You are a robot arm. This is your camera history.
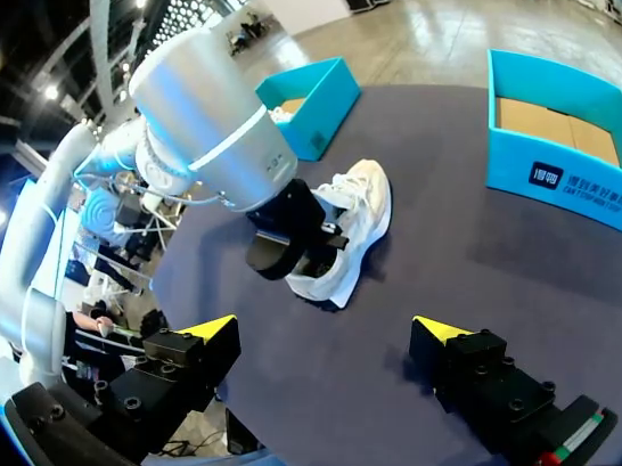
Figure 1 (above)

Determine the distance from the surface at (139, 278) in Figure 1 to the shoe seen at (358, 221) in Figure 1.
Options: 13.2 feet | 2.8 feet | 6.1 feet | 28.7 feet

13.2 feet

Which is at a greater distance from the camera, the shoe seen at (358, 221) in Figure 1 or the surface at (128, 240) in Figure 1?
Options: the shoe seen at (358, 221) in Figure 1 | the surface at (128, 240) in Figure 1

the surface at (128, 240) in Figure 1

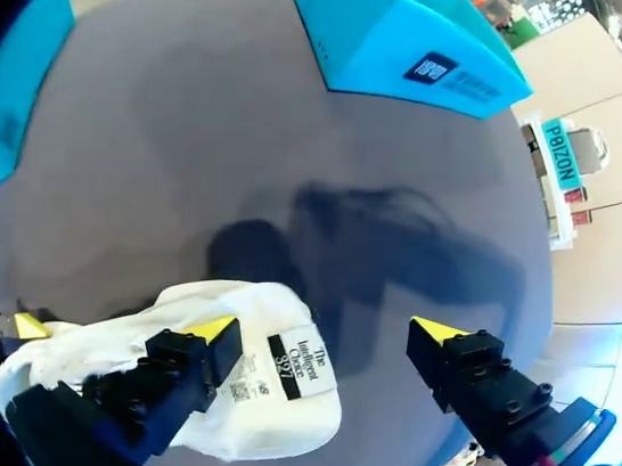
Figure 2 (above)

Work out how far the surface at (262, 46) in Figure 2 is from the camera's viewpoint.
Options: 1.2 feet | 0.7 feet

0.7 feet

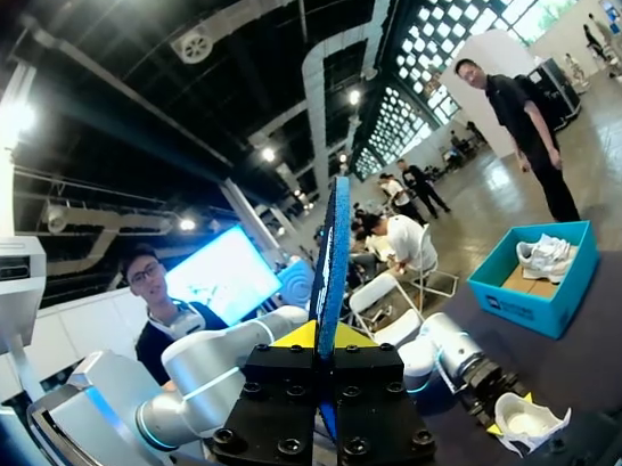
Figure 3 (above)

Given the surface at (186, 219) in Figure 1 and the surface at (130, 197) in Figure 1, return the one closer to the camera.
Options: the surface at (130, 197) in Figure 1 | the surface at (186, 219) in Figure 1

the surface at (186, 219) in Figure 1

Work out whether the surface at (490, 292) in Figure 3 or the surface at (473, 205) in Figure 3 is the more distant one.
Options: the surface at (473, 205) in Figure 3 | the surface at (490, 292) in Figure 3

the surface at (473, 205) in Figure 3

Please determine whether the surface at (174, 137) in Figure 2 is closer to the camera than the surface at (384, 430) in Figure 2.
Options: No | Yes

Yes

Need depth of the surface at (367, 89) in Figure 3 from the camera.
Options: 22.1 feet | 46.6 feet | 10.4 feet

22.1 feet

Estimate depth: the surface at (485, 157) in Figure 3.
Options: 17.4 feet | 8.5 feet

17.4 feet

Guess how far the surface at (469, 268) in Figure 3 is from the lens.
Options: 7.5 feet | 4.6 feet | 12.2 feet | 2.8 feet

7.5 feet

